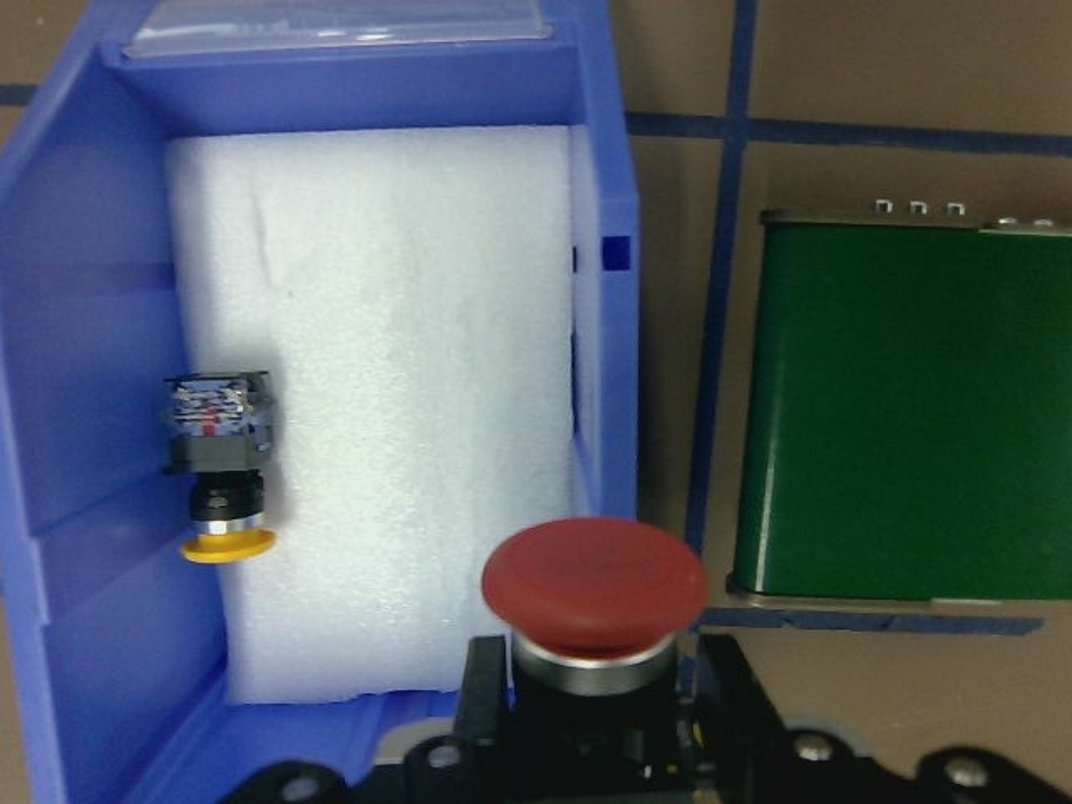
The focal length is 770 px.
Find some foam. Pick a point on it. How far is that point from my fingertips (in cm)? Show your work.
Where the fingertips would meet: pixel (600, 682), depth ~ 16.0 cm
Foam: pixel (386, 268), depth ~ 33.5 cm
Forward = object depth - fingertip depth = 33.5 - 16.0 = 17.5 cm
Right of the fingertips ~ -8.0 cm
Down from the fingertips ~ -11.5 cm
Total distance = sqrt(forward**2 + right**2 + down**2) = sqrt(17.5**2 + (-8.0)**2 + (-11.5)**2) = 22.4 cm
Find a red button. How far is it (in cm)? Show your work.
Location: (590, 587)
Edge pixels: (483, 587), (706, 587)
Size in pixels = 706 - 483 = 223 px
Real size ~ 4.3 cm
Depth = focal length * real size / size in pixels = 770 * 4.3 / 223 = 14.8 cm
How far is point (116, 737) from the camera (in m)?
0.299
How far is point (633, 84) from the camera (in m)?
0.347
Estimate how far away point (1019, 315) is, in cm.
30.5
